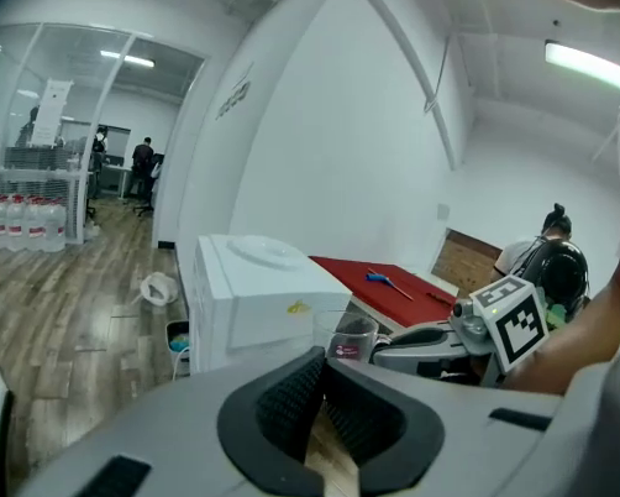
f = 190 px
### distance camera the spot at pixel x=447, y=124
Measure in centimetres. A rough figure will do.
130

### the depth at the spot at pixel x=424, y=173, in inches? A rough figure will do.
56

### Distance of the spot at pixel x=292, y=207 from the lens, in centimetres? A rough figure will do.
76

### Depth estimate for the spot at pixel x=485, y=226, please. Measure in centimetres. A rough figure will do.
172

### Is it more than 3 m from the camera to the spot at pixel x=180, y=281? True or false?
False

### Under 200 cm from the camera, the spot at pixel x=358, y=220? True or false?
True

